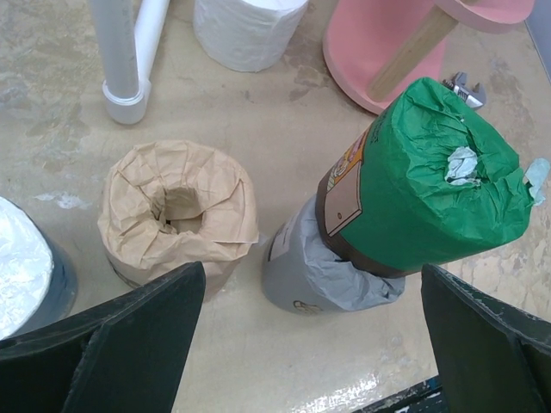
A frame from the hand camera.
If the white roll at x=243, y=27 and the green roll at x=402, y=219 swapped places, would the white roll at x=243, y=27 end up farther from the camera than it is now?

No

Suppose the white roll at x=243, y=27 is slid to the left in the camera's view while the gripper stays still. Relative to the gripper, is the white roll at x=243, y=27 moving away from it or toward it?

Away from it

If a depth map placed the white roll at x=243, y=27 at the distance where the green roll at x=402, y=219 really is, would the mapped distance for the white roll at x=243, y=27 be too high or too low?

Too low

If the white roll at x=243, y=27 were nudged slightly rightward in the image, would it get farther sideways from the green roll at x=402, y=219?

No

Which side edge, right or left, would the green roll at x=402, y=219 leave the frame through if it took the shortest horizontal path out?

Right

